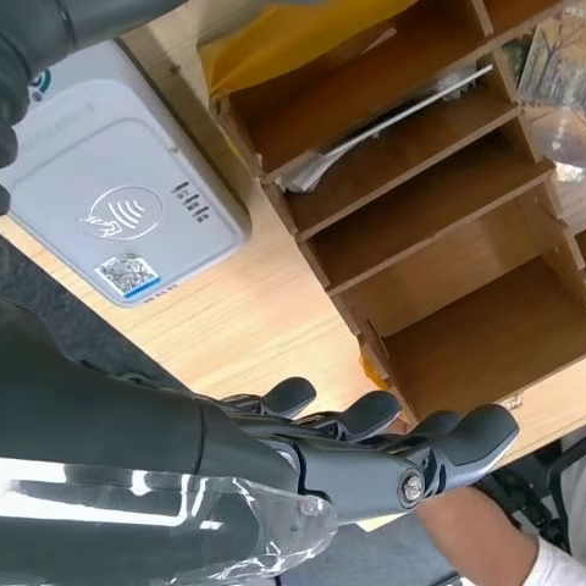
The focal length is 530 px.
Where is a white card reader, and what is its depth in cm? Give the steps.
Position in the image: (123, 202)
Edge pixels: (38, 237), (181, 131)
Apparent size = sqrt((181 - 38)^2 + (237 - 131)^2) = 178 px
Real size: about 8.3 cm
Distance from the camera = focal length * real size / apparent size = 530 * 8.3 / 178 = 24.7 cm
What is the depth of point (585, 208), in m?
0.261
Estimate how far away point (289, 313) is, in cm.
35.7
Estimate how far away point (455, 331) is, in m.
0.262
